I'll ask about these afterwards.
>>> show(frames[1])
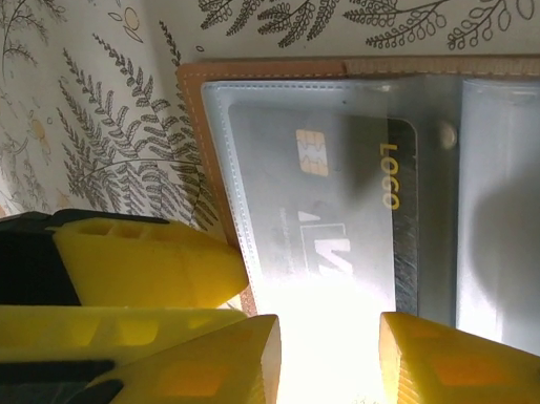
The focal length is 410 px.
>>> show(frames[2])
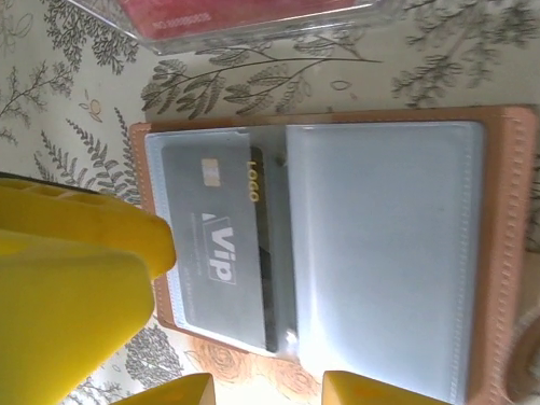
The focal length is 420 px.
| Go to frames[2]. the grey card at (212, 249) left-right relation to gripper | left |
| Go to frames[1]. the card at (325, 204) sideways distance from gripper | left: 0.1 cm |
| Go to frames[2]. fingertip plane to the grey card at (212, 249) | 8.9 cm |
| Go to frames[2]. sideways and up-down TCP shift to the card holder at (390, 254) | right: 4.0 cm, then up: 0.8 cm |
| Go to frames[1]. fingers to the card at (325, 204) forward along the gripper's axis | 2.1 cm |
